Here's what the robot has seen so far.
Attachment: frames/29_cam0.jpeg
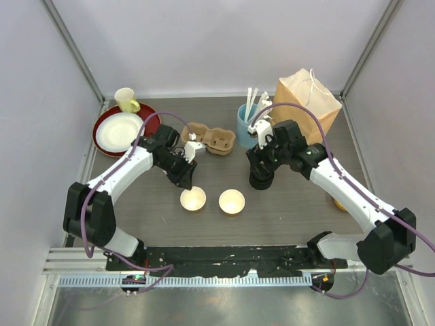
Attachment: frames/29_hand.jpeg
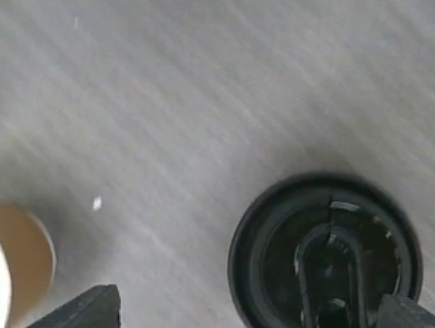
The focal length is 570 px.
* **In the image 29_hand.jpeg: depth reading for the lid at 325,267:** 241 millimetres
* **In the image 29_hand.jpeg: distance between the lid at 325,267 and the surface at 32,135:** 175 millimetres
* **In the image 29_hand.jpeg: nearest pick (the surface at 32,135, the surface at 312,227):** the surface at 312,227
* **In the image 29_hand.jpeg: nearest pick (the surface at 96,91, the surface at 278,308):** the surface at 278,308
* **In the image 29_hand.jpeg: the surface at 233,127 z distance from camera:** 311 millimetres
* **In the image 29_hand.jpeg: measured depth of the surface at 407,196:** 303 millimetres
